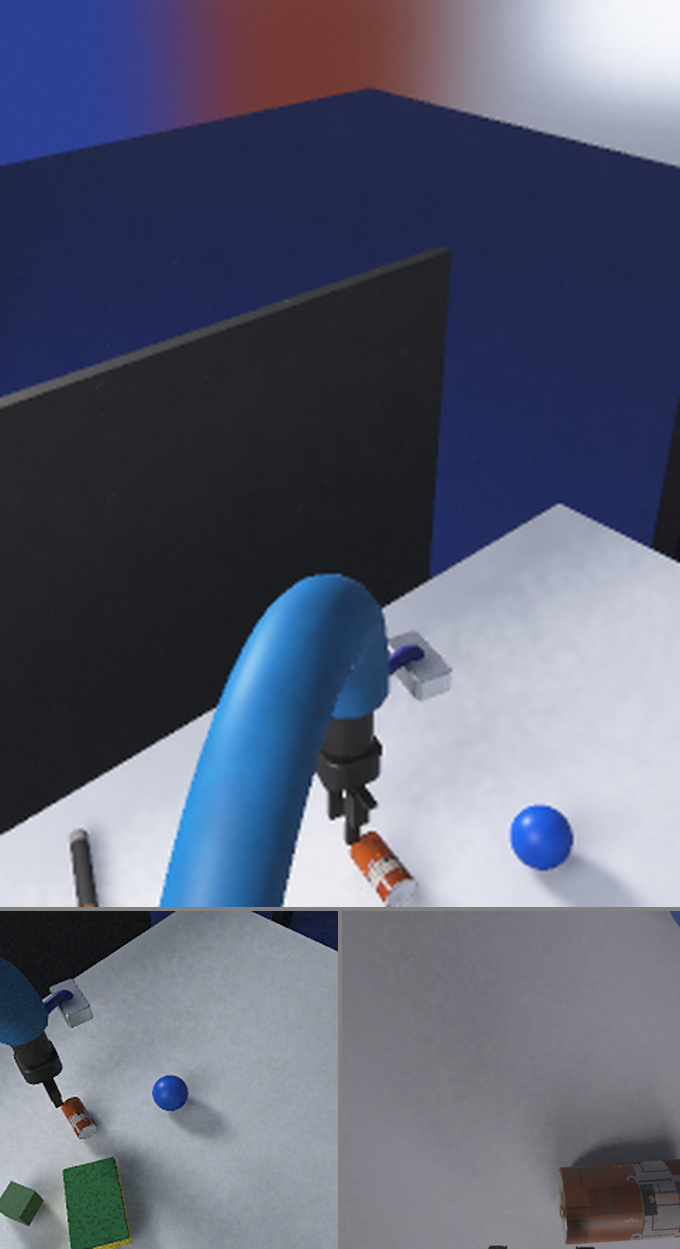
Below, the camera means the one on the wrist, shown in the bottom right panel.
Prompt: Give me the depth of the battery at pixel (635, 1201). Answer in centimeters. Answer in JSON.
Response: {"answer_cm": 14.8}

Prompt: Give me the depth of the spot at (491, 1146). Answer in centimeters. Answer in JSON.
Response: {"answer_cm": 18.2}

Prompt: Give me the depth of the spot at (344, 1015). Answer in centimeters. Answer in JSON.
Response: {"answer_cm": 18.6}

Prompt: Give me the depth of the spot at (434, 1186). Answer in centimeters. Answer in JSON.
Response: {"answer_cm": 18.3}

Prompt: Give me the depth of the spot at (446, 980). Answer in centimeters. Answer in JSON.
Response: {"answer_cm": 18.4}

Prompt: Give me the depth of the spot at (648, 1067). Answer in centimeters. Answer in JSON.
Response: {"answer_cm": 18.0}

